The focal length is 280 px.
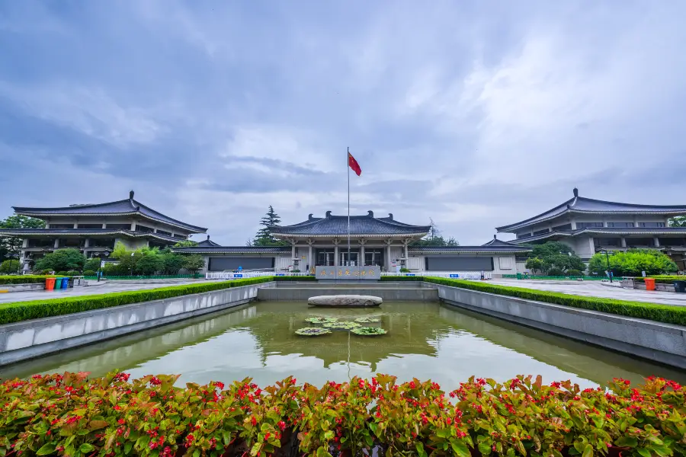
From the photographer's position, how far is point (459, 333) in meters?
6.75

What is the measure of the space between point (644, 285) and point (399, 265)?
594 inches

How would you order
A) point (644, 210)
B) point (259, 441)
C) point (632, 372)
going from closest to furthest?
point (259, 441) → point (632, 372) → point (644, 210)

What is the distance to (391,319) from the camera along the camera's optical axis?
836 centimetres

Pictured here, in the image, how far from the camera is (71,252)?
76.5 feet

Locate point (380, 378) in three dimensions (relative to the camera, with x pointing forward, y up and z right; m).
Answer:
(2.11, -1.12, 0.28)

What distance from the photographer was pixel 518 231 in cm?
3866

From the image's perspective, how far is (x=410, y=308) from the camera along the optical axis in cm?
1045

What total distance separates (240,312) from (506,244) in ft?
86.0

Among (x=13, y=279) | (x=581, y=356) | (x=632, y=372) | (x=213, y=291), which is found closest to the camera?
(x=632, y=372)

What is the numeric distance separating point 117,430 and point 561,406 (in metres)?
2.60

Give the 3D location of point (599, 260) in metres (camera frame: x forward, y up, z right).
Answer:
(22.92, -2.55, 20.65)

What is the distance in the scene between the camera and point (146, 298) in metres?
7.37

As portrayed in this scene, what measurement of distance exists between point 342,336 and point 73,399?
16.5 ft

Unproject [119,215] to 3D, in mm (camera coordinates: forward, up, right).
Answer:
(29391, 1377, -23097)

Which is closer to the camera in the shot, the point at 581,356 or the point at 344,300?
the point at 581,356

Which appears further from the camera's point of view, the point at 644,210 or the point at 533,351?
the point at 644,210

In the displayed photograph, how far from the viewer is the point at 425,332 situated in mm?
6848

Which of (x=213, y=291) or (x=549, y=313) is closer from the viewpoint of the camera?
(x=549, y=313)

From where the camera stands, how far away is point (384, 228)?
26.7 metres

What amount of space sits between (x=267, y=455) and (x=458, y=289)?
10.7 meters

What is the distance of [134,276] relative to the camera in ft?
77.2

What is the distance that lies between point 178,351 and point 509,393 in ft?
18.6
